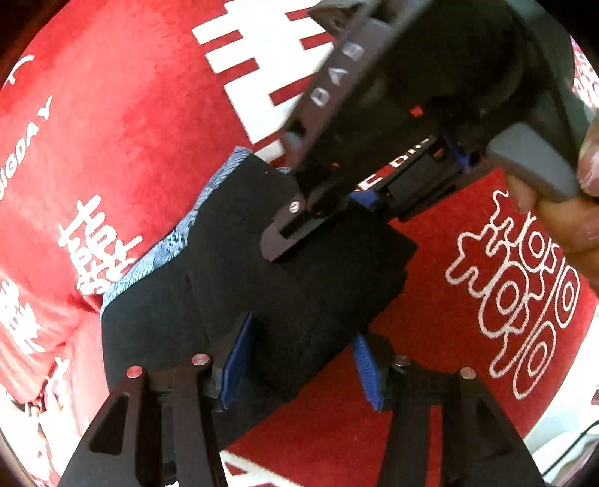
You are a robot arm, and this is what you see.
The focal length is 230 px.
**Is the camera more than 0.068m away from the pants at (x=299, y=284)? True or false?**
True.

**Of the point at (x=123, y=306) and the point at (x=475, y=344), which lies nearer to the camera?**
The point at (x=475, y=344).

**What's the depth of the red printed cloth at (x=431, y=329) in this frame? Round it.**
Around 0.17m.

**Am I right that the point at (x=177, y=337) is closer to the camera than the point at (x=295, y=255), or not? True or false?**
False.

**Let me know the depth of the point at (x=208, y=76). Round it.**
Around 0.19m.

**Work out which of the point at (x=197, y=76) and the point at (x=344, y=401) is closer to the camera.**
The point at (x=344, y=401).

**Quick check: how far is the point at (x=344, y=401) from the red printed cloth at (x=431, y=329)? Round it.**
Around 0.10m.

